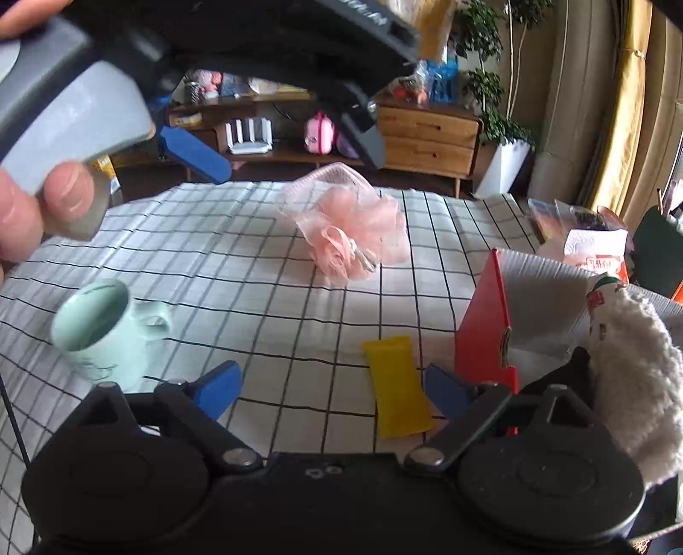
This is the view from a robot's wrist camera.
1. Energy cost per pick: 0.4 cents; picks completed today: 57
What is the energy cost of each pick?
0.4 cents
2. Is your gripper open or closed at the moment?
It's open
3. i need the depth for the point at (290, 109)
about 1636 mm
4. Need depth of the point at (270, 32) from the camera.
about 65 mm
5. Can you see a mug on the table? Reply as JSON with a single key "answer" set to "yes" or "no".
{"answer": "yes"}
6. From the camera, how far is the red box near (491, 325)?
about 196 mm
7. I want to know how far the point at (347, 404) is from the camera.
about 244 mm
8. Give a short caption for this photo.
Gripper above a checked tablecloth with assorted items
